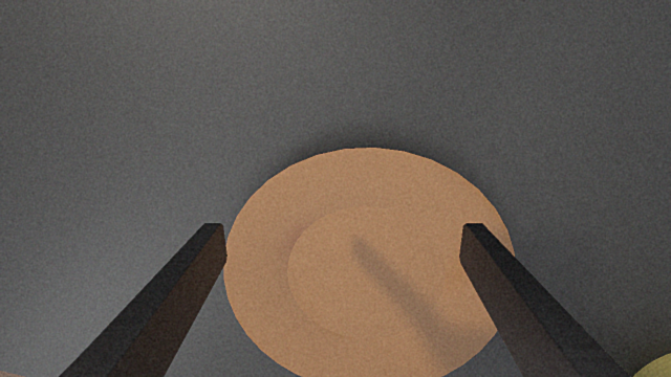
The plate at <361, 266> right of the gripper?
Yes.

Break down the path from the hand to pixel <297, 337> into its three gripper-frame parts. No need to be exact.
Left 3 centimeters, down 12 centimeters, forward 9 centimeters.

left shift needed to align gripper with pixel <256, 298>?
Yes.

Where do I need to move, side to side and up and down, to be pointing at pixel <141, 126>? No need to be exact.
Left 12 centimeters, up 2 centimeters.

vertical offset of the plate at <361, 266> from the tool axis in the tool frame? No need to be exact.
Down 7 centimeters.

